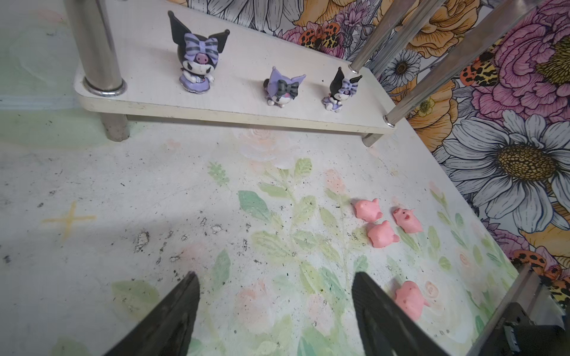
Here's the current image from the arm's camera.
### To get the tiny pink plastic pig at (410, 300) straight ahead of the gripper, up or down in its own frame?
down

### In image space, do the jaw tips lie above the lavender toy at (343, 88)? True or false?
false

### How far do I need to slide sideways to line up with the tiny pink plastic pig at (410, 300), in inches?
6.9 inches to the right

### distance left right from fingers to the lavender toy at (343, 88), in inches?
4.0 inches to the right

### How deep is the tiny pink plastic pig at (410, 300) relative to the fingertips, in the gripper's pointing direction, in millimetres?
98 millimetres

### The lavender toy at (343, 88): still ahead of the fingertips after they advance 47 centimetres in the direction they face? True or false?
false

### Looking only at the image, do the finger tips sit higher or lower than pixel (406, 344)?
higher

